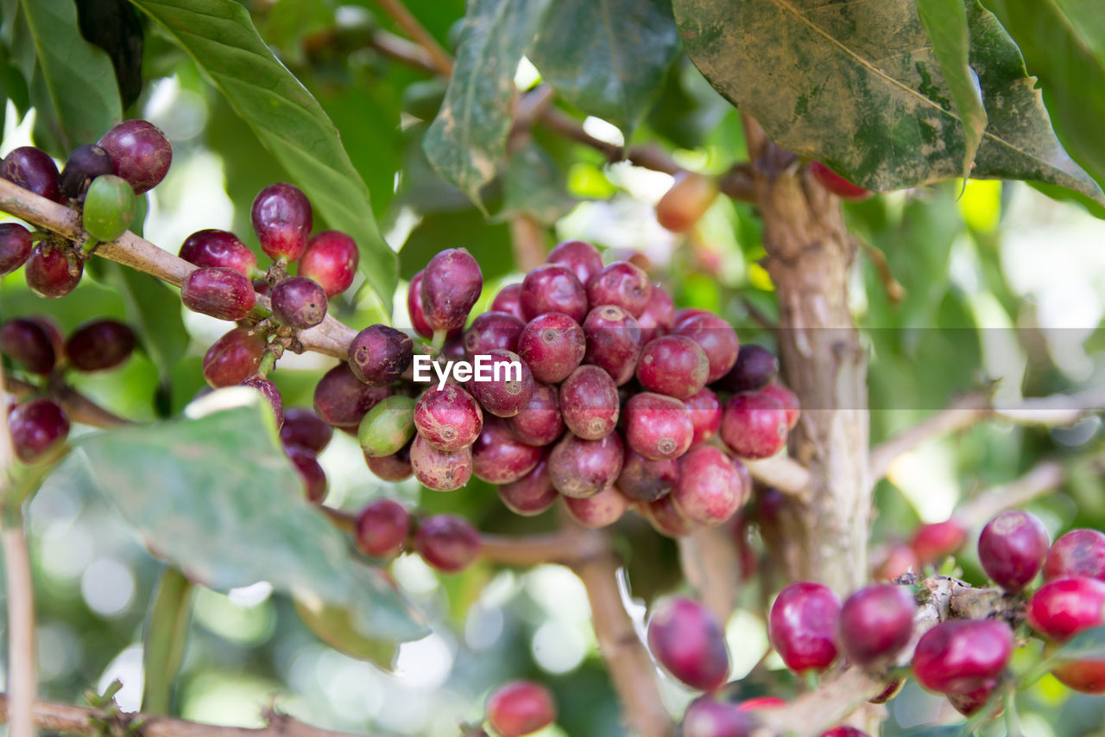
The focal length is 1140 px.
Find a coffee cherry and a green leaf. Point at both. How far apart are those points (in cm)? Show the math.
Coffee cherry: pixel (962, 655), depth ≈ 18.3 cm
Green leaf: pixel (239, 511), depth ≈ 17.2 cm
Offset in the image plane ≈ 11.6 cm
Depth offset = 18.3 − 17.2 = 1.1 cm
Straight-line distance = √(offset in the image plane² + depth offset²) = √(11.6² + 1.1²) = 11.7 cm
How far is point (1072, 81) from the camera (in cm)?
25.8
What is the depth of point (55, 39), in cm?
27.1
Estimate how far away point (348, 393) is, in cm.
24.1
